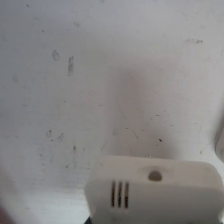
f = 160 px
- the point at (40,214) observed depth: 5.0 in
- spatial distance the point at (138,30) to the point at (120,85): 1.4 in
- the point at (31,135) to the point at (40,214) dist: 2.1 in
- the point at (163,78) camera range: 4.1 in
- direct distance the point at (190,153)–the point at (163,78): 2.2 in
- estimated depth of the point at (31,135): 4.8 in
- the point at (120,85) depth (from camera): 4.3 in
